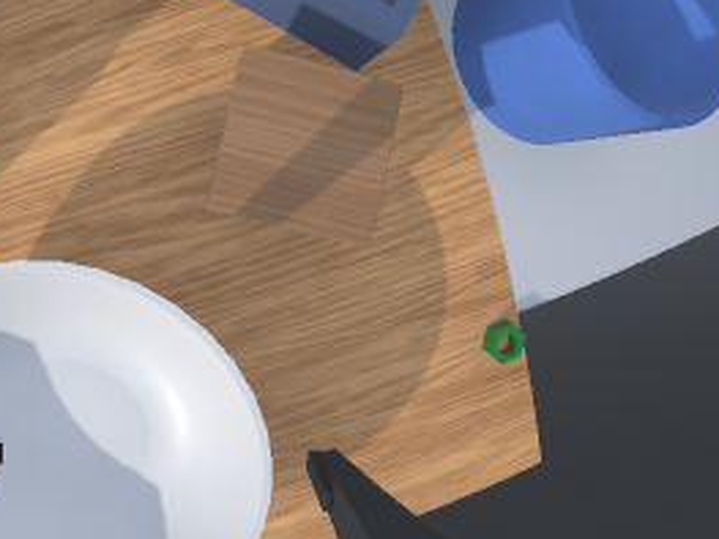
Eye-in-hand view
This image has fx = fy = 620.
what is distance of the mug at (621, 4) to the camera
Answer in centimetres.
24.4 centimetres
i need the depth for the bowl at (83, 433)
Answer in centimetres.
22.6 centimetres
How far is the surface at (487, 477) from where the picture was taken? Answer in centimetres.
27.9 centimetres
